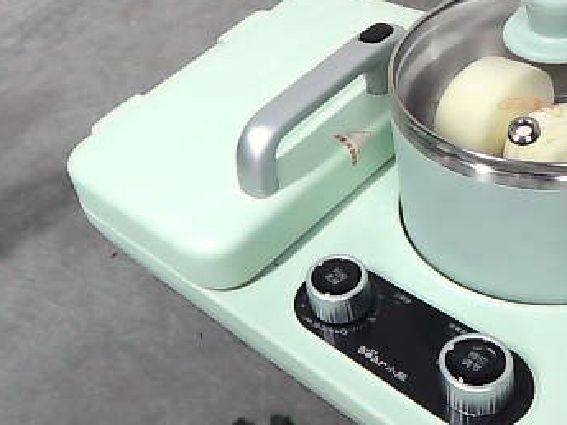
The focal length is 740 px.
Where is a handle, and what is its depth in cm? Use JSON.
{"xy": [364, 54], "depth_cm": 42.8}
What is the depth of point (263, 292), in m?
0.415
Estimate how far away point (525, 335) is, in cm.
36.3
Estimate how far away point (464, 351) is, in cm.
34.3
